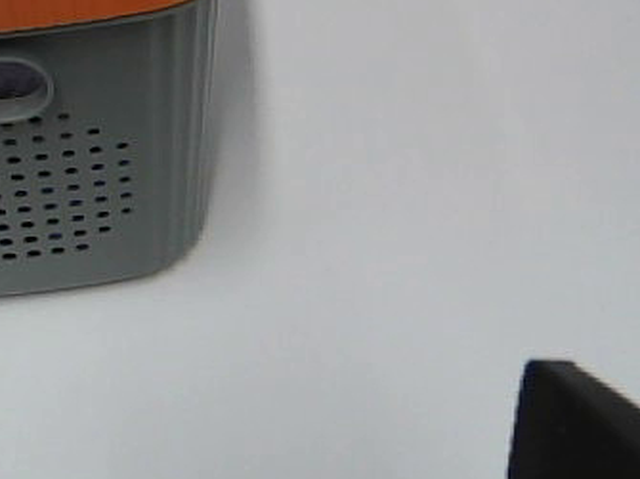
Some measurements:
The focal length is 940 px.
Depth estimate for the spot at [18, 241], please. 37.9 cm.
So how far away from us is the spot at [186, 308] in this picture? 42.8 cm.
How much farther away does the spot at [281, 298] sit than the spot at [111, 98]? 11.6 cm.
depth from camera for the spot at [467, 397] 41.9 cm.
